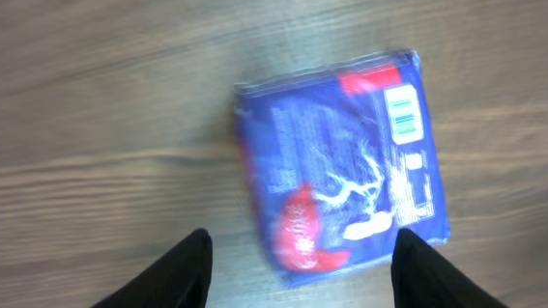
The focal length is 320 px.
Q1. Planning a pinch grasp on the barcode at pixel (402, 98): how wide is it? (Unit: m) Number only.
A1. 0.021

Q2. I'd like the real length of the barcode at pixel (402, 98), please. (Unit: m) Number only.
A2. 0.036

